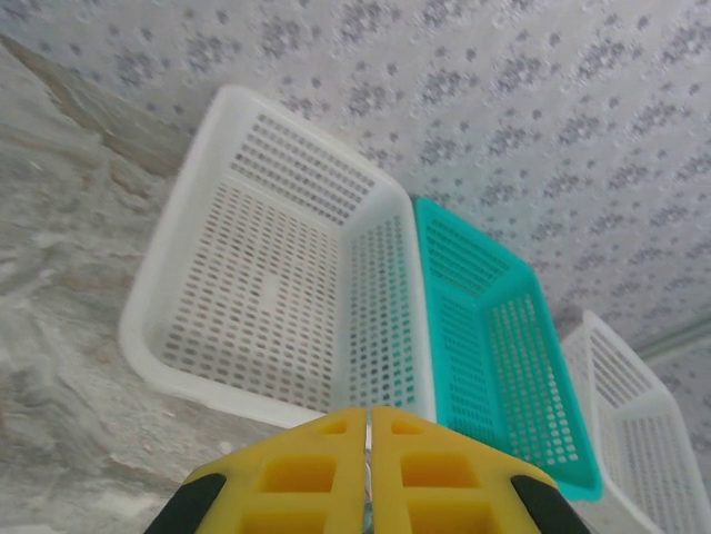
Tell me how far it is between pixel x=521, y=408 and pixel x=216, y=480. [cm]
60.4
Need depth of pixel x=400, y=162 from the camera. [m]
0.578
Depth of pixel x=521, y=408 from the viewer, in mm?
592
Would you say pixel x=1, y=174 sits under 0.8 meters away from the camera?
yep
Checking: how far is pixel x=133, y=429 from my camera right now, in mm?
329
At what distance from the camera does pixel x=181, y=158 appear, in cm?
50.6
